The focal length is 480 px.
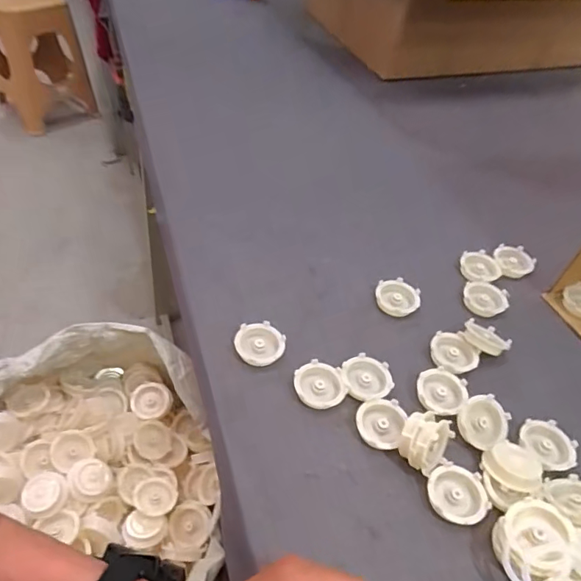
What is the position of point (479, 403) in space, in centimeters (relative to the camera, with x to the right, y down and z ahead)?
(20.6, 12.7, 52.8)

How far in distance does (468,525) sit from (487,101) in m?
1.017

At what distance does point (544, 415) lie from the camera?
567 mm

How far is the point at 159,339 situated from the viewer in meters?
0.671

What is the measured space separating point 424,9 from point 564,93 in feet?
1.437

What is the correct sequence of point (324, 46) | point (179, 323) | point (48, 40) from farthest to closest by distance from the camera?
1. point (48, 40)
2. point (179, 323)
3. point (324, 46)

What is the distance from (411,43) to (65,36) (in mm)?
1449

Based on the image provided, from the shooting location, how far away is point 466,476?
0.479 metres

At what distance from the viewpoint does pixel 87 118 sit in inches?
90.39

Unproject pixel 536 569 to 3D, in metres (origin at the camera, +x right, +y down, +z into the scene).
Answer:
(0.210, 0.241, 0.400)

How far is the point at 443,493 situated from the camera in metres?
0.471

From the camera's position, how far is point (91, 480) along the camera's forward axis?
597 millimetres

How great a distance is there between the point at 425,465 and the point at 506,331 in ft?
0.859

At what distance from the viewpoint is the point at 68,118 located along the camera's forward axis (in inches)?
90.54

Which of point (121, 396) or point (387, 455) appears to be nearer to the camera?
point (387, 455)

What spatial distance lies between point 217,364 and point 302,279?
187 mm

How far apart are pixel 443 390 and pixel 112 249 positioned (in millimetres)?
1700

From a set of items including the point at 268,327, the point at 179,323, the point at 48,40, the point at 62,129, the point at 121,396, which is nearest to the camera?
the point at 268,327

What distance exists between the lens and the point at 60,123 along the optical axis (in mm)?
2294

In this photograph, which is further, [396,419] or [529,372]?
[529,372]

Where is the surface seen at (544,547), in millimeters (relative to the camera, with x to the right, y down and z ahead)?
(219, 225, 407)

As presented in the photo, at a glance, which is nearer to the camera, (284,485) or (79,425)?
(284,485)

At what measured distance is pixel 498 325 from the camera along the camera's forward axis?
2.156 ft
